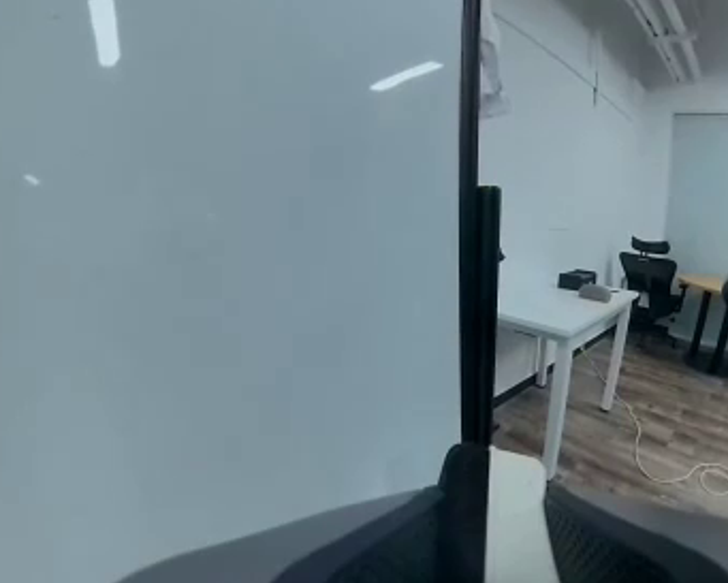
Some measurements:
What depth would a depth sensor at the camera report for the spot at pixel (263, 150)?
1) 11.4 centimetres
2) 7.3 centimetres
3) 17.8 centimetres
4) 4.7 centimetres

3

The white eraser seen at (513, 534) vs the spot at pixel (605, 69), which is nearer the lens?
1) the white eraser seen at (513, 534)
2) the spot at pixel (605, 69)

1

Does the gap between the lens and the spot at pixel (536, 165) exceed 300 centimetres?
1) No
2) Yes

1

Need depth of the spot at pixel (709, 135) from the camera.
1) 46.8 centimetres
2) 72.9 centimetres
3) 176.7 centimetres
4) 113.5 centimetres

3

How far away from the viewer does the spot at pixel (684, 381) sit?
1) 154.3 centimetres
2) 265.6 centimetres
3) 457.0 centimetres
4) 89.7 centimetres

1

